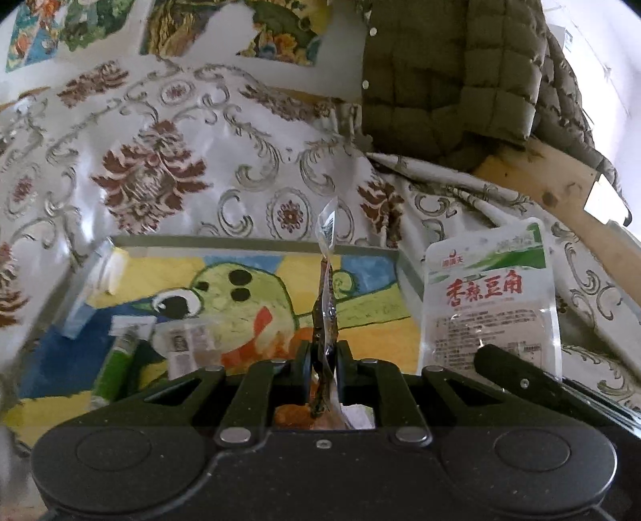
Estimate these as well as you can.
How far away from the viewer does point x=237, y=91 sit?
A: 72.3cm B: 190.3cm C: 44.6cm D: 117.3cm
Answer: C
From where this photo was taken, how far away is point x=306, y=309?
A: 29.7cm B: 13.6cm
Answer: A
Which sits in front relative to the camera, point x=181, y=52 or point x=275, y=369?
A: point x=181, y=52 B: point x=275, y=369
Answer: B
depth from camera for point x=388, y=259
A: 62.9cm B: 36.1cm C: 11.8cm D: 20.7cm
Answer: B
